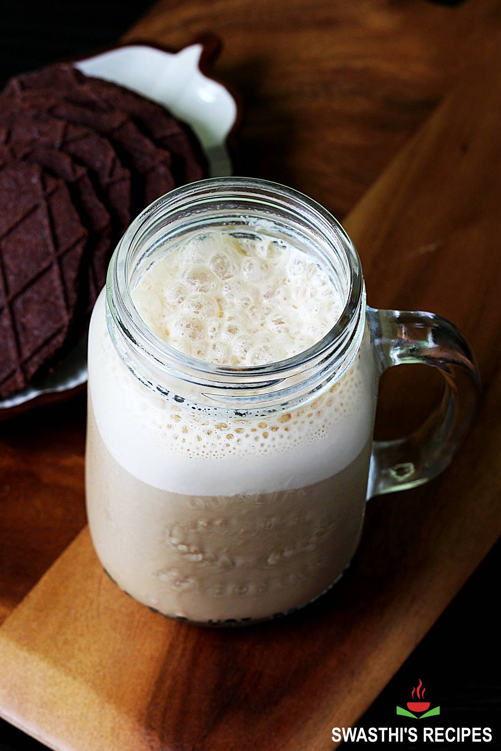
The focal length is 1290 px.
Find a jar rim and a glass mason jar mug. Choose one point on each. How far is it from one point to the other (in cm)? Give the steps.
Jar rim: at (234, 378), depth ≈ 33.0 cm
Glass mason jar mug: at (251, 433), depth ≈ 34.7 cm
Difference across the image ≈ 1.6 cm
Depth difference = 34.7 - 33.0 = 1.7 cm
Total distance = sqrt(difference across the image^2 + depth difference^2) = sqrt(1.6^2 + 1.7^2) = 2.3 cm
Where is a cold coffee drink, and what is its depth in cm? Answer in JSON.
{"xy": [234, 464], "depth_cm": 34.7}
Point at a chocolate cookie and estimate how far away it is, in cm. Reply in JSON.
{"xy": [119, 137], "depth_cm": 50.3}
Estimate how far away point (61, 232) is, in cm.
46.8
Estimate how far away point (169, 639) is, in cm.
41.7
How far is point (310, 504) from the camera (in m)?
0.37
